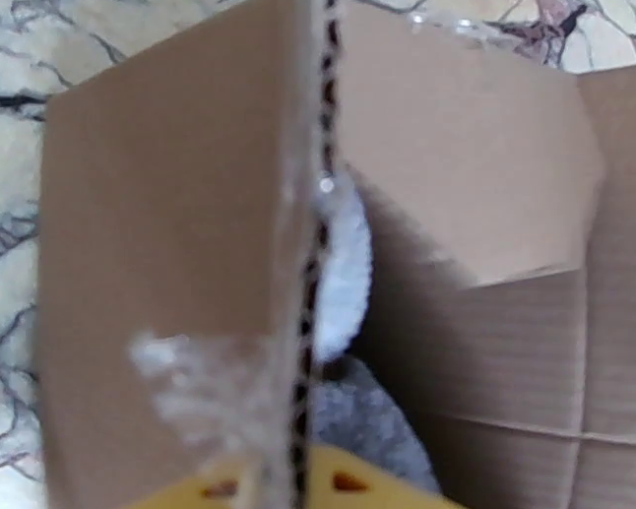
Given pixel x=603, y=395 and pixel x=138, y=37, the farther one from the lens is pixel x=138, y=37.
The distance of pixel x=474, y=359 from pixel x=626, y=221 is about 7.9 cm.
From the look of it, pixel x=474, y=359 is 24.5 cm from the camera.
Relative to the camera, pixel x=581, y=78 sits at a depth of 21.0 cm.
